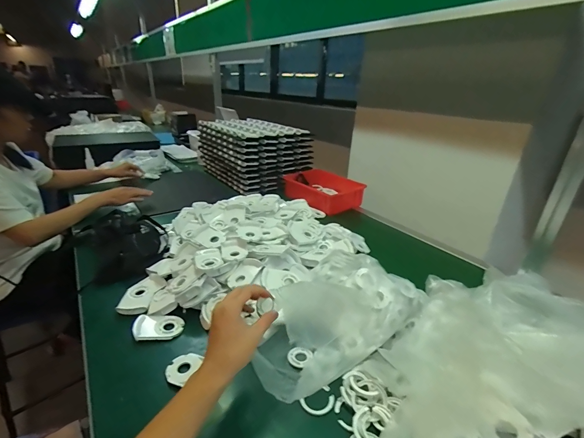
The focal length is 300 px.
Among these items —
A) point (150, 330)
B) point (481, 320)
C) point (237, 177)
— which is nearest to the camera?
point (481, 320)

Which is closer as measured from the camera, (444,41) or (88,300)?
(88,300)

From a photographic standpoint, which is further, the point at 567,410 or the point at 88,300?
the point at 88,300

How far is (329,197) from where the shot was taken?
3.697 feet

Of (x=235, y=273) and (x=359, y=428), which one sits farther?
(x=235, y=273)

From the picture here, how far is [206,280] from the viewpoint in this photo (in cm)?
64.5

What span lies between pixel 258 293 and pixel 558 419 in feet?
1.402

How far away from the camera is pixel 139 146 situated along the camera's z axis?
172.0 centimetres

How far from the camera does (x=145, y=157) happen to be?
5.030 ft

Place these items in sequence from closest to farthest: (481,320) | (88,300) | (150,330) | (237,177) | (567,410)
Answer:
(567,410) → (481,320) → (150,330) → (88,300) → (237,177)

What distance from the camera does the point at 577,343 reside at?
392mm

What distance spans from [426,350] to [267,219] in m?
0.517

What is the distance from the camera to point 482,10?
732 mm

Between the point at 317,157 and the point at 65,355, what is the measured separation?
1.497 m

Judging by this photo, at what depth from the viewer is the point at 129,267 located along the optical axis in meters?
0.719

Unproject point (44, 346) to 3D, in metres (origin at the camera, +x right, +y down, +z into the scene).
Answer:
(-1.173, 0.605, 1.408)

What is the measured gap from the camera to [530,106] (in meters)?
1.333

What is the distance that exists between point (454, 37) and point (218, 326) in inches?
59.98

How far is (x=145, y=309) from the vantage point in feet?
1.969

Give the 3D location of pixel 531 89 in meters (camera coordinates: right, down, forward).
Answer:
(1.031, -0.557, 1.280)

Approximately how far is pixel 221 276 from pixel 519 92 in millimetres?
1498

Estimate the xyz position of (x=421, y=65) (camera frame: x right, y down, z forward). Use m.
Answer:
(0.624, -0.740, 1.438)

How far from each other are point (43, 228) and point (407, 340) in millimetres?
1034
